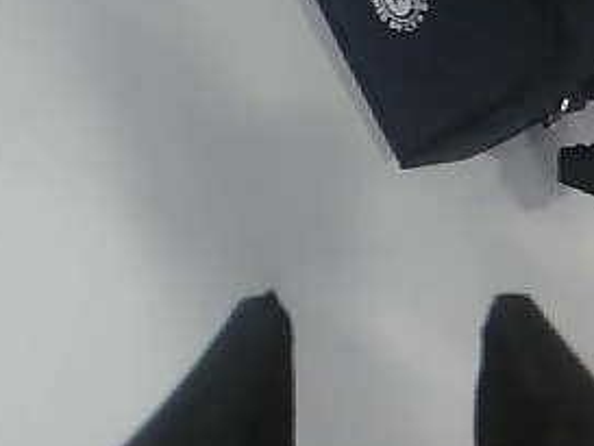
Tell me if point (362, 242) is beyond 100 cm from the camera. no
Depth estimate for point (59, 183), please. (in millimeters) 477 mm
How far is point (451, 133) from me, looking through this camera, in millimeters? 465 mm
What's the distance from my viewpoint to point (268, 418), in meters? 0.097 m
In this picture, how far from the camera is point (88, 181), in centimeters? 48.1 cm
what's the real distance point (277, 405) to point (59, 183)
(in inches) 15.4 in
